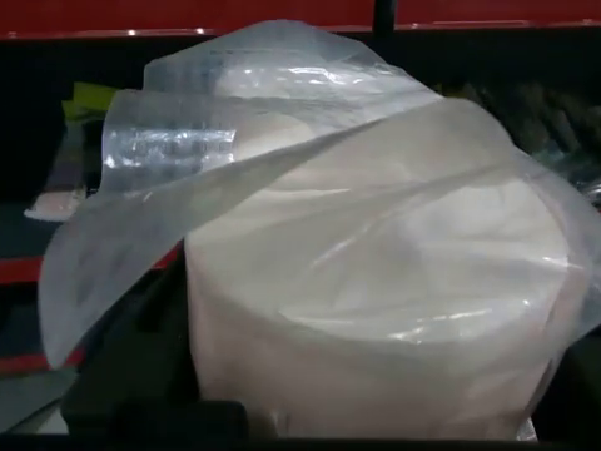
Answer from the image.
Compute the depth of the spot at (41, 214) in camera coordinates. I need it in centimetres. Around 66.5 centimetres.
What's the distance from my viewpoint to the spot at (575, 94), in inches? 32.8 inches.
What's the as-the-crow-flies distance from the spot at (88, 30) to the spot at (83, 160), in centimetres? It comes to 41.5 centimetres.
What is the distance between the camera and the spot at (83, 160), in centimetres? 67.5 centimetres or so.
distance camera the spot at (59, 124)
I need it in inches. It's 30.2 inches away.
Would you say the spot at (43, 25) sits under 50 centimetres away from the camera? yes
